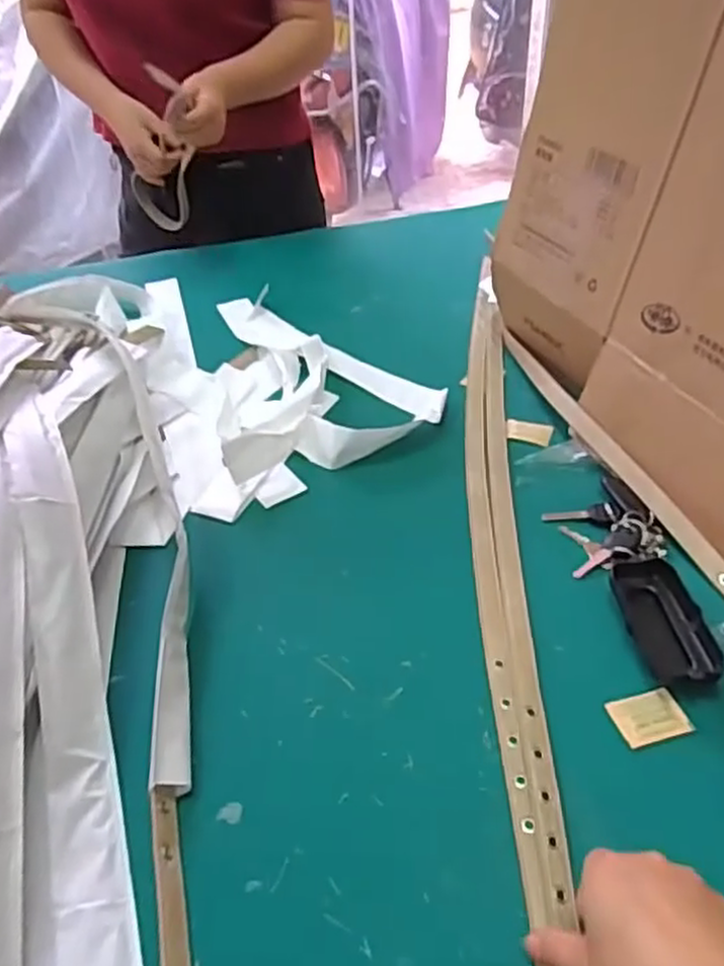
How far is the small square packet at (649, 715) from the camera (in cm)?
51.2
